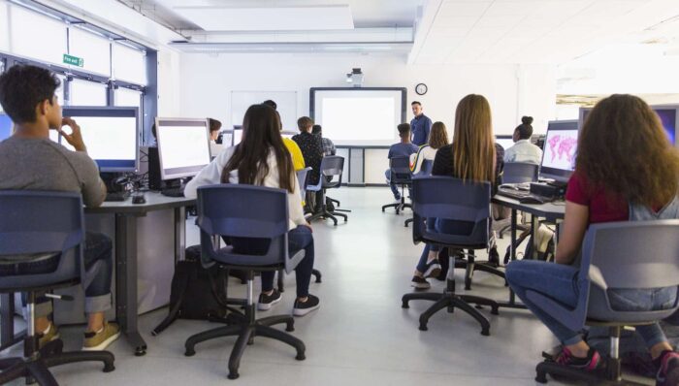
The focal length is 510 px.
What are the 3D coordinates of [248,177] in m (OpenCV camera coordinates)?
(-0.43, -0.07, 2.40)

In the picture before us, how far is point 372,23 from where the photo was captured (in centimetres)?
950

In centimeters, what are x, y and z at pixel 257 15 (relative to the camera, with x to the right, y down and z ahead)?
(-125, -272, 773)

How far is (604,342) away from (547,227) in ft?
3.93

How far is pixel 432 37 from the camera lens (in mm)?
7590

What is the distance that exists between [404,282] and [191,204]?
1.68 m

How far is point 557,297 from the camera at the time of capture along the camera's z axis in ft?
6.24

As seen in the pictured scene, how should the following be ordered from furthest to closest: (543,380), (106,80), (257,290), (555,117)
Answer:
(555,117) → (106,80) → (257,290) → (543,380)

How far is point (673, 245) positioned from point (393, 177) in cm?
506

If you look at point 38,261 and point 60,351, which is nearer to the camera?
point 38,261

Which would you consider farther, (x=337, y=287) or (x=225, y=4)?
(x=225, y=4)

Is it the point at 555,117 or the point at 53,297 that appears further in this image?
the point at 555,117

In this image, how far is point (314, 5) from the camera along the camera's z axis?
721 cm

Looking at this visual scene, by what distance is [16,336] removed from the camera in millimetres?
2459

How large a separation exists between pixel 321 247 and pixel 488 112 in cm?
239

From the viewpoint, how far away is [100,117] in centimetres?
289

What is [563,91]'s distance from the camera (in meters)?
13.9

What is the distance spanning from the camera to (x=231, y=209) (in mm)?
2205

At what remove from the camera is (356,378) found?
215 cm

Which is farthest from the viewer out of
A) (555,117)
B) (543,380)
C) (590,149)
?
(555,117)

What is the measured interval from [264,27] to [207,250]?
698 cm

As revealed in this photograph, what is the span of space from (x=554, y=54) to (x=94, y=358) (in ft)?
28.8

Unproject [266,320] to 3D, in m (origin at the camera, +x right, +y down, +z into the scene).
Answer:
(-0.36, 0.63, 2.50)
